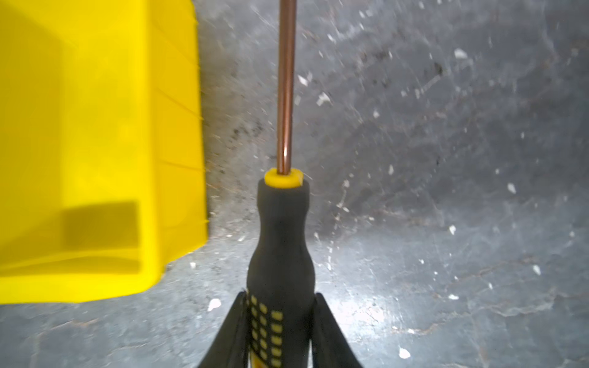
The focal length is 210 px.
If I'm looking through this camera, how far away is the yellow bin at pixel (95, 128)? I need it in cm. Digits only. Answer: 21
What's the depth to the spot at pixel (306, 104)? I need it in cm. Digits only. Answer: 18
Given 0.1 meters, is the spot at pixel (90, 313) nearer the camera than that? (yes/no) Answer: no
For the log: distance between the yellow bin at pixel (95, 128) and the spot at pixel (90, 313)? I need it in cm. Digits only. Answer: 18
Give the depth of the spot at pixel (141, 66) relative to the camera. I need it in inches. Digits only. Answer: 5
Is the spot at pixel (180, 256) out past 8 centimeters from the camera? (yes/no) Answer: yes
